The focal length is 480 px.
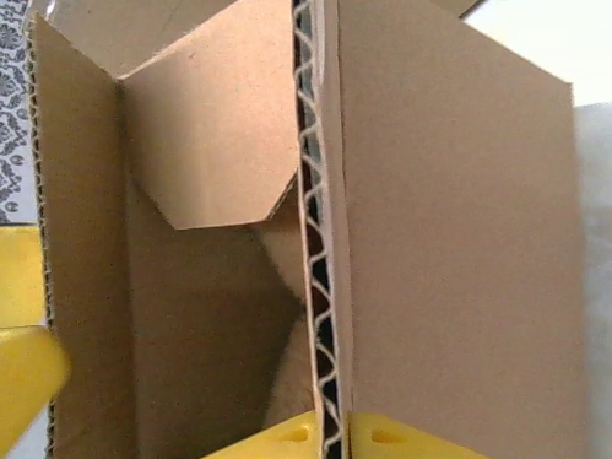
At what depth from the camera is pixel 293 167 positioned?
0.139 metres

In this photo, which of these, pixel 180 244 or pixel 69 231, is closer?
pixel 69 231

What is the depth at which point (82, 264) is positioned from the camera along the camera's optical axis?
166 millimetres

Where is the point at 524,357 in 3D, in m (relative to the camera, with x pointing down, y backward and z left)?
(0.044, -0.160, -0.075)

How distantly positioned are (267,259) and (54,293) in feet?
0.347

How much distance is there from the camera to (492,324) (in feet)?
0.486

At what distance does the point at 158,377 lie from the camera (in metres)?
0.205

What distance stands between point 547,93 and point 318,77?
0.449 feet

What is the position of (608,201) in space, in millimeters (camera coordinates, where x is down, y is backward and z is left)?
(-15, -245, -159)

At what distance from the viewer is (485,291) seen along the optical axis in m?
0.147

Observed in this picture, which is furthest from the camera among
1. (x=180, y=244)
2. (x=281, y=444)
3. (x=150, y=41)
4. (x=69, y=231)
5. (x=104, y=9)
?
(x=150, y=41)

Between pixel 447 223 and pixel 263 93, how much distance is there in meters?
0.065

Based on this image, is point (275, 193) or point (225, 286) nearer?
point (275, 193)

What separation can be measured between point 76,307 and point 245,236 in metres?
0.089

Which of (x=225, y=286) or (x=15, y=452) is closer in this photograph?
(x=225, y=286)

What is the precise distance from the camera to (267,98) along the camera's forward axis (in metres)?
0.141

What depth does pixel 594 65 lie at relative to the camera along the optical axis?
260mm

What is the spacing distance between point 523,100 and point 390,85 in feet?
0.211

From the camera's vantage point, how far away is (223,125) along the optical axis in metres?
0.155

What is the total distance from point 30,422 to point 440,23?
0.489 ft

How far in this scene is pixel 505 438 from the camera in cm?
15.1

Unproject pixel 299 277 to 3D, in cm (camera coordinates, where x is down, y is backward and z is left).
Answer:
(2.4, -24.2, 0.3)

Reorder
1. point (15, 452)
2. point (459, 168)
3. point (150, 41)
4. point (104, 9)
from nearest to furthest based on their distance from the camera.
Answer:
point (459, 168) → point (104, 9) → point (150, 41) → point (15, 452)
